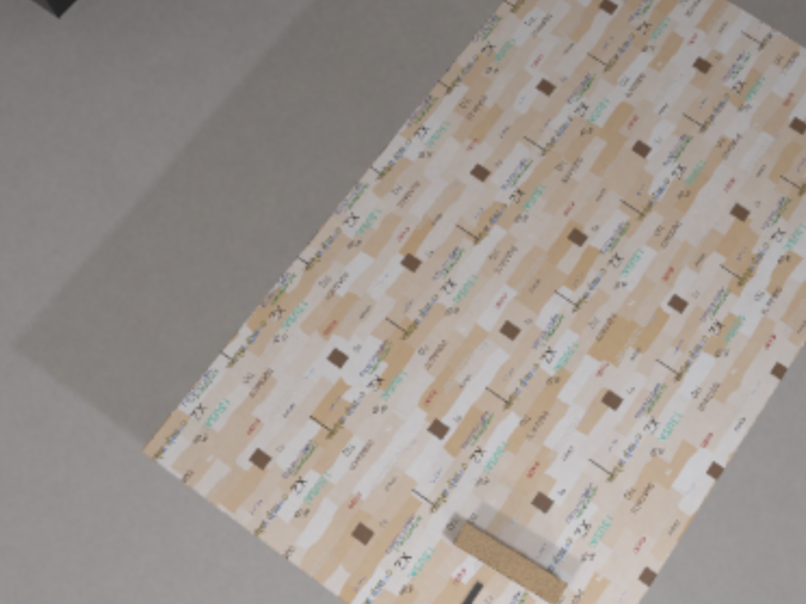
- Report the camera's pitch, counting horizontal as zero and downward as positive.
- Around 72°
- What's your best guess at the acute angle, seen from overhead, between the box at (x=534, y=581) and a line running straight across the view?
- Around 32°
